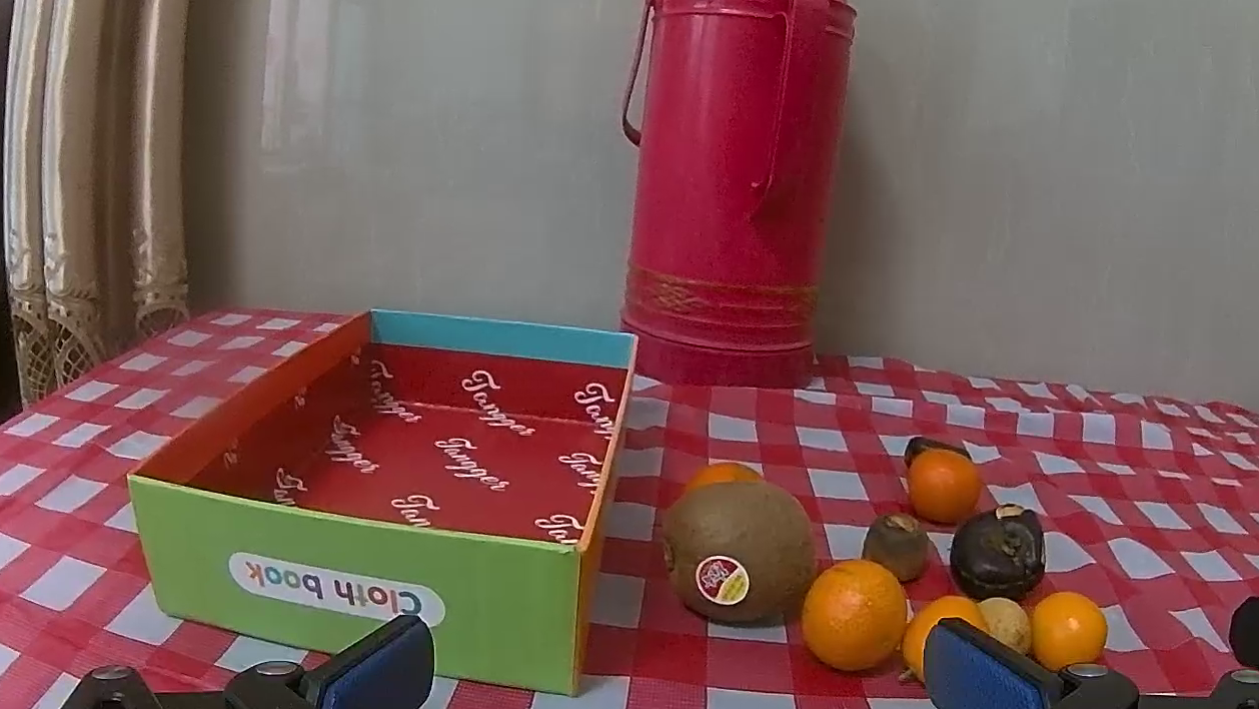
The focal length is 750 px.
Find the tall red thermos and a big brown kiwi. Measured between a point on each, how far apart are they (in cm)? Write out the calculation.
Tall red thermos: at (738, 153), depth: about 45.8 cm
Big brown kiwi: at (740, 549), depth: about 26.8 cm
Gap in the image plane: about 22.6 cm
Depth gap = 45.8 - 26.8 = 19.0 cm
Total distance = sqrt(gap in the image plane^2 + depth gap^2) = sqrt(22.6^2 + 19.0^2) = 29.5 cm
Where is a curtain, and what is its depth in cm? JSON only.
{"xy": [97, 83], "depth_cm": 46.8}
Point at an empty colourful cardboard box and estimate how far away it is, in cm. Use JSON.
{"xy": [362, 584], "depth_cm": 21.5}
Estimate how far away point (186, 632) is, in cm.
22.4
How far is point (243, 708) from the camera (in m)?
0.078
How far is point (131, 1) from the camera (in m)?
0.466
